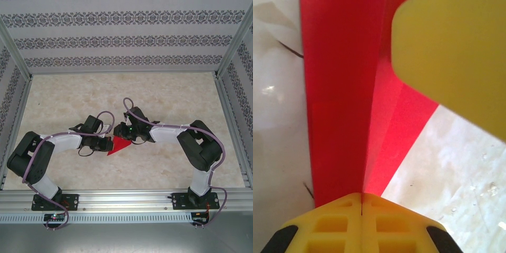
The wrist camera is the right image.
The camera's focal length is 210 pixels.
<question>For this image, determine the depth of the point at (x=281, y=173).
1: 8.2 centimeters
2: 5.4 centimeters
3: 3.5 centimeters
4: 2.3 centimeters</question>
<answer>1</answer>
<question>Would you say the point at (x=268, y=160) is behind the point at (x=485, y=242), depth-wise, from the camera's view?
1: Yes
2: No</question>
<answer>2</answer>
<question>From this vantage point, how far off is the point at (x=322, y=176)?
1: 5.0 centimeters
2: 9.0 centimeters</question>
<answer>2</answer>
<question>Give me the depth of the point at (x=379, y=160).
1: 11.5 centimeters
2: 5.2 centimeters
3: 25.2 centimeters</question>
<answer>1</answer>
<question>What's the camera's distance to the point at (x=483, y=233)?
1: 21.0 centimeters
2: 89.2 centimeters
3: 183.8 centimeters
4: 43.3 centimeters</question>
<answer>1</answer>
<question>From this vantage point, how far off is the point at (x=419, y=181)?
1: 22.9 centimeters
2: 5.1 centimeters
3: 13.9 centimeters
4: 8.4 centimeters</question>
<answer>3</answer>
